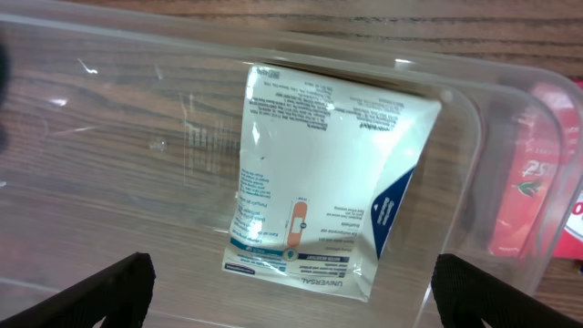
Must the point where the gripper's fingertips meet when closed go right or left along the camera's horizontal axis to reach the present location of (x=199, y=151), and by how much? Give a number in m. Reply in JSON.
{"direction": "left", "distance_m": 0.057}

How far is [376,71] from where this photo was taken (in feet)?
0.529

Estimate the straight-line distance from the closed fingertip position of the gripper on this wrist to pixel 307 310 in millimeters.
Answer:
144

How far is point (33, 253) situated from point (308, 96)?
25.6 cm

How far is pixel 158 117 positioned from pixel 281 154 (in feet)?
0.311

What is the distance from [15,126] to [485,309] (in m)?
0.271

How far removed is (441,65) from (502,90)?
0.117ft

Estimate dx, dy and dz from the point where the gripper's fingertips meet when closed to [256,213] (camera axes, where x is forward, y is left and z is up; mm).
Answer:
(51, 16, 10)

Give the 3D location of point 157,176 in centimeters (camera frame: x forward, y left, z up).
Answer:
(19.7, 8.8, -0.9)

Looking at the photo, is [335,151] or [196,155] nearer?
[335,151]

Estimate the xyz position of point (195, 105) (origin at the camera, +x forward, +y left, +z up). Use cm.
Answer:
(17.8, 5.6, 3.5)

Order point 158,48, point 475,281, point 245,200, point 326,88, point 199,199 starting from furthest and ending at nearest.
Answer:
1. point 199,199
2. point 158,48
3. point 245,200
4. point 326,88
5. point 475,281

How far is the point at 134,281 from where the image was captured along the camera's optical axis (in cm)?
8.6

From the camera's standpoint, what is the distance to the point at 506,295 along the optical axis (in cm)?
6.6

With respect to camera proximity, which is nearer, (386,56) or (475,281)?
(475,281)

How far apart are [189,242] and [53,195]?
10.5cm

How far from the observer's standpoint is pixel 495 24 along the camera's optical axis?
14.8 cm

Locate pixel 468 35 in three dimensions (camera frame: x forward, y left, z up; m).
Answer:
(0.151, -0.093, 0.065)

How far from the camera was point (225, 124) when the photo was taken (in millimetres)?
180

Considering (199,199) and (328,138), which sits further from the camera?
(199,199)

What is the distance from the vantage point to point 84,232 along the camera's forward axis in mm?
219

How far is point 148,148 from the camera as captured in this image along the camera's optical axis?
0.191m

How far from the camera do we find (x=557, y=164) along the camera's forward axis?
136mm

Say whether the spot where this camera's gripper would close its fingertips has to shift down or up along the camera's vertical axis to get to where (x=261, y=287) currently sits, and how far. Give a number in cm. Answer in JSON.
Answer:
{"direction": "down", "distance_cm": 5.7}

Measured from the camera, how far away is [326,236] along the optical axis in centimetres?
15.0

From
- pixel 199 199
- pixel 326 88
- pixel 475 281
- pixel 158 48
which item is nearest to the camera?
pixel 475 281

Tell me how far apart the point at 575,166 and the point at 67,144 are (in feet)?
0.946
